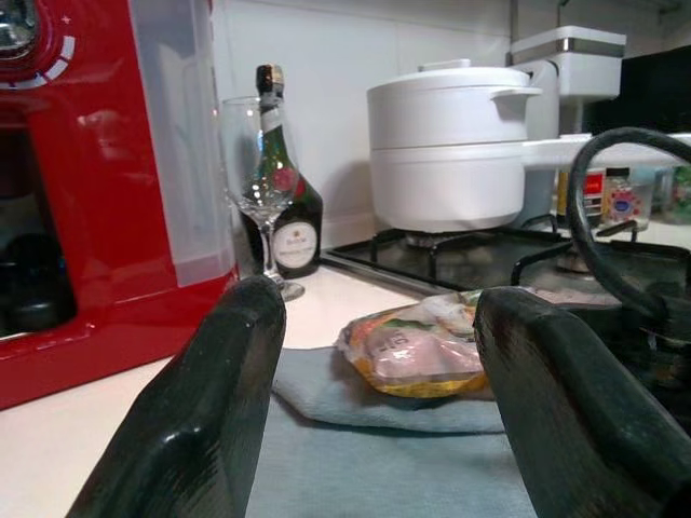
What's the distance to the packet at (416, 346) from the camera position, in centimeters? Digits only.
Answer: 22.7
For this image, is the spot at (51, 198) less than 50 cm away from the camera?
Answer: Yes
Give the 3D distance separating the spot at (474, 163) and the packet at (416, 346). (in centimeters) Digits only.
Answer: 30.3
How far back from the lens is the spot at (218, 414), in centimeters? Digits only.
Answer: 6.0
